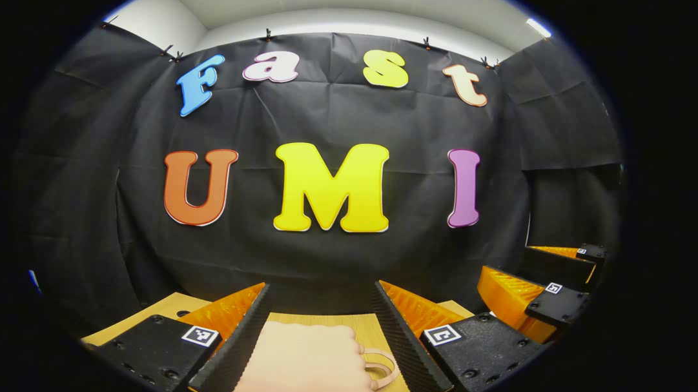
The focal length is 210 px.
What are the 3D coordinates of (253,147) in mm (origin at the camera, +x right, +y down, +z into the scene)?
(-283, -168, 550)

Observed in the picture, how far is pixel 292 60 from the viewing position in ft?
1.963

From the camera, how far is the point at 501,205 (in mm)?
653

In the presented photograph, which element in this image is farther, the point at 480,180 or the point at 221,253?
the point at 480,180

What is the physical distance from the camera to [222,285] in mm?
507

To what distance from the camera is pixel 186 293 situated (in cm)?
48.2

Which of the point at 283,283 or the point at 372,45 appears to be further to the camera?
the point at 372,45

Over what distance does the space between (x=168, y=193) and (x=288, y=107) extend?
1.731 ft

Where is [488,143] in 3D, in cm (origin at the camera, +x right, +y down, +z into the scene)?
(56.7, -23.6, 65.9)

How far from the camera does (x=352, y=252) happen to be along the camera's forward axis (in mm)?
567

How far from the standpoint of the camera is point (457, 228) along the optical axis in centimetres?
62.5

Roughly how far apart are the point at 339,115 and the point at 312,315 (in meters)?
0.737

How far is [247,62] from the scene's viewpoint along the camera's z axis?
0.569 metres

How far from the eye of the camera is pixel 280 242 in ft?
1.772

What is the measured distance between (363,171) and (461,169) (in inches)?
14.02

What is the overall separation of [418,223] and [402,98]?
0.488 metres

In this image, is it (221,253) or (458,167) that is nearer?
(221,253)

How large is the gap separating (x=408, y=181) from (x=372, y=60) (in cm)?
57.1

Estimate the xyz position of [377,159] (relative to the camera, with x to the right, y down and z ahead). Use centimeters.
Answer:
(8.5, -12.2, 59.2)

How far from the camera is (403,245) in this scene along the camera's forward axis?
0.591 metres

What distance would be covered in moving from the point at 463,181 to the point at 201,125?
3.061 ft
